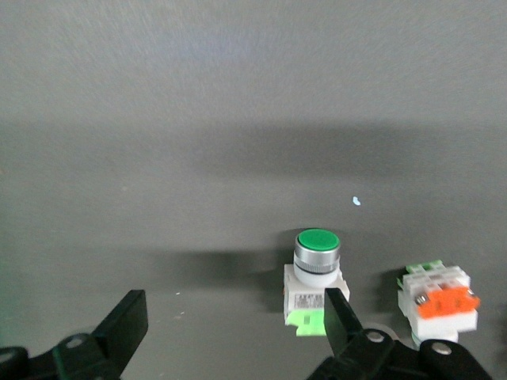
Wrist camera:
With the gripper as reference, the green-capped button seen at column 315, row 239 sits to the right.
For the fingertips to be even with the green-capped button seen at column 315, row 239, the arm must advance 25 mm.
